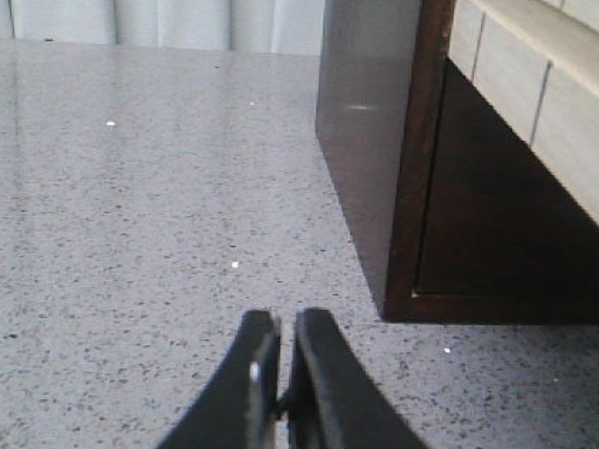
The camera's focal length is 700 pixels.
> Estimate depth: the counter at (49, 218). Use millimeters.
Around 371 mm.
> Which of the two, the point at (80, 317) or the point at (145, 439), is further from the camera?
The point at (80, 317).
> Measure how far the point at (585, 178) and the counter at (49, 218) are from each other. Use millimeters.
Around 293 mm.
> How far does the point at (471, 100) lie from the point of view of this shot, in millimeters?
Around 261 mm.
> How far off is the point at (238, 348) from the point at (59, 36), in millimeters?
Around 713 mm.
